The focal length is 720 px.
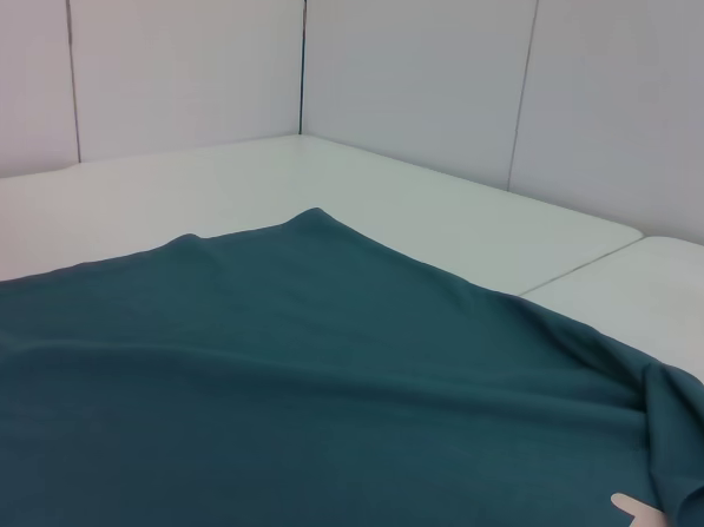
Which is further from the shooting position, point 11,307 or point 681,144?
point 681,144

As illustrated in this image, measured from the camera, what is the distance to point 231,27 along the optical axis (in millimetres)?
1033

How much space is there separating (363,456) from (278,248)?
0.32 metres

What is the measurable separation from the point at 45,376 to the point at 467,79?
69.4 cm

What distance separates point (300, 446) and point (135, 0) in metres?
0.71

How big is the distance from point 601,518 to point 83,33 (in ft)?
2.61

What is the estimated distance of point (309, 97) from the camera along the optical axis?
1.16 metres

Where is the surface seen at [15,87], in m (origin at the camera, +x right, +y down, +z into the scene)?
(-0.391, -0.205, 0.838)

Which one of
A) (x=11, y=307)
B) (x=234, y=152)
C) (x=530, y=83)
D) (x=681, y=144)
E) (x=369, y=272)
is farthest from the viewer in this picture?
(x=234, y=152)

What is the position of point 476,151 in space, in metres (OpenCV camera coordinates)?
(0.169, -0.152, 0.980)

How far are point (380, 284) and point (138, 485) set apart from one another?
306 mm

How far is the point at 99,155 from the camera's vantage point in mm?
940

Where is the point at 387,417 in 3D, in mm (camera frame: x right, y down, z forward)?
(22, 95, 439)

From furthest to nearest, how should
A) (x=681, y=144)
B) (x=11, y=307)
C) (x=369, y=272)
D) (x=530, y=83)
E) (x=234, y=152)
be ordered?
(x=234, y=152), (x=530, y=83), (x=681, y=144), (x=369, y=272), (x=11, y=307)

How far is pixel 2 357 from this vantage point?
469 millimetres

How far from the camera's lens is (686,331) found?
59.1 centimetres

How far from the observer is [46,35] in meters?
0.85

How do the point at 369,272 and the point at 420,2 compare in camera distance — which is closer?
the point at 369,272

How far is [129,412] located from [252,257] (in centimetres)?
25.8

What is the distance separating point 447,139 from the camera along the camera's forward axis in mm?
1006

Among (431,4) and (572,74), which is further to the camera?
(431,4)

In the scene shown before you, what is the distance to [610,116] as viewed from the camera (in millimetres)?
847

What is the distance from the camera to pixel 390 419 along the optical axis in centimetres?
43.8
